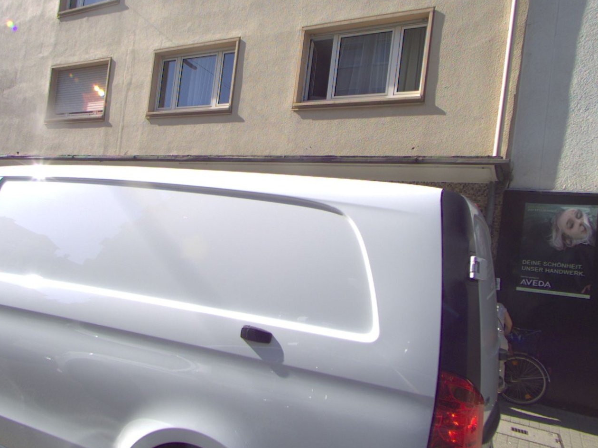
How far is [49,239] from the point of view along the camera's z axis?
7.77ft

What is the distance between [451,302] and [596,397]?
620cm

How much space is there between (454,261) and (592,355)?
19.8 feet

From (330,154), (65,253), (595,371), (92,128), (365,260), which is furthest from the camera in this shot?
(92,128)

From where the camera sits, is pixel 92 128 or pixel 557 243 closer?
pixel 557 243

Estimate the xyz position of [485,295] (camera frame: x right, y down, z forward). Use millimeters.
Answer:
(582, 219, 1536)

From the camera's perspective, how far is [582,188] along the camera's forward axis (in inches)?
267

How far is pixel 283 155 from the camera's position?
8784 millimetres

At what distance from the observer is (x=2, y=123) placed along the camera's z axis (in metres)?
12.8

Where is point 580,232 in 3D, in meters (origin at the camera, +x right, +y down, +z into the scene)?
(3.70, 0.13, 6.66)

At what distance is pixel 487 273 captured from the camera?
5.22 ft

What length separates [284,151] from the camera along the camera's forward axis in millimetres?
8776

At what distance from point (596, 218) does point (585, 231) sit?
192mm

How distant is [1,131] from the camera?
42.2ft

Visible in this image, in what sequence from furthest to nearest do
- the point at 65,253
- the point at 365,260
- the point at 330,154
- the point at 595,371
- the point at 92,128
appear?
the point at 92,128
the point at 330,154
the point at 595,371
the point at 65,253
the point at 365,260

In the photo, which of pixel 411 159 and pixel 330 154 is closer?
pixel 411 159

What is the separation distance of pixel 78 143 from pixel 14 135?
2.78 m

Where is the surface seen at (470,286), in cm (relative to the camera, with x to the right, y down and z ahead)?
(54, 19, 154)

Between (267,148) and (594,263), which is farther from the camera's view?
(267,148)

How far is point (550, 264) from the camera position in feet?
22.3

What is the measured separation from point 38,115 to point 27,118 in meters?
0.50

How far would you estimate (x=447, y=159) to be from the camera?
643cm

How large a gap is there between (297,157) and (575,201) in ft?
14.0
